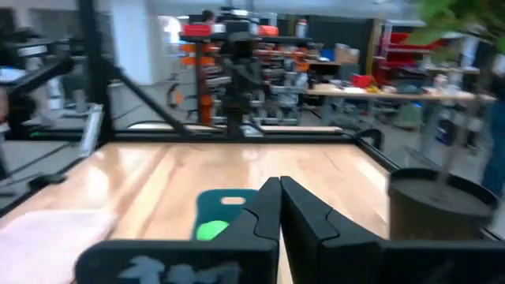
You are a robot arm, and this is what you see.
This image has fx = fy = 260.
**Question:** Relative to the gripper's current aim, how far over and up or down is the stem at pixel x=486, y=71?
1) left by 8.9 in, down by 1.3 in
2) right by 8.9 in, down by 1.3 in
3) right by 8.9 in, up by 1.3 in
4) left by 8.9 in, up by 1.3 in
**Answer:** 3)

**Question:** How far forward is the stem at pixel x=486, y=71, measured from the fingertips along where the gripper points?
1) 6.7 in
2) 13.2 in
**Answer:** 1)

